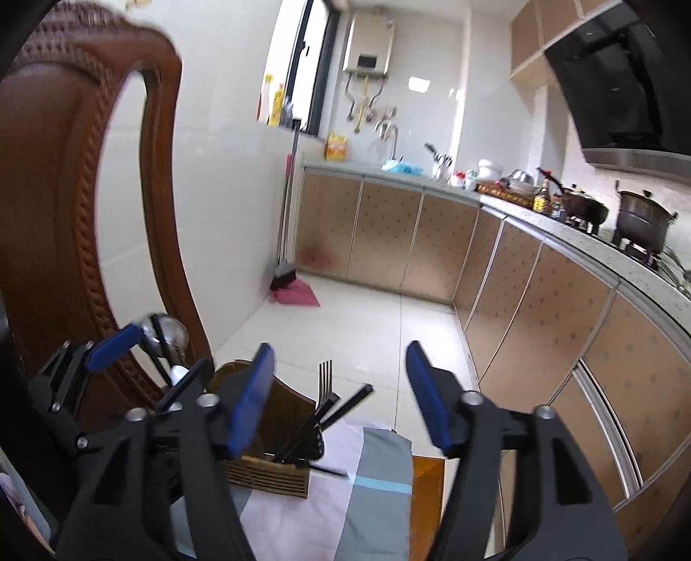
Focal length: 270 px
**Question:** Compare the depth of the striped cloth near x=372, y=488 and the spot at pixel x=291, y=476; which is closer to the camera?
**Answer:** spot at pixel x=291, y=476

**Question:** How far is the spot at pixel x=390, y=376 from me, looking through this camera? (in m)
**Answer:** 1.078

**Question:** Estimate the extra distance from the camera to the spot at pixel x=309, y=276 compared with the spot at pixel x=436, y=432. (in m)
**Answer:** 1.761

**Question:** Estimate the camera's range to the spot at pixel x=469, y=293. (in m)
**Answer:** 1.405

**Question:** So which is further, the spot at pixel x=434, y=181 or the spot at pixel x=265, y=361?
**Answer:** spot at pixel x=434, y=181

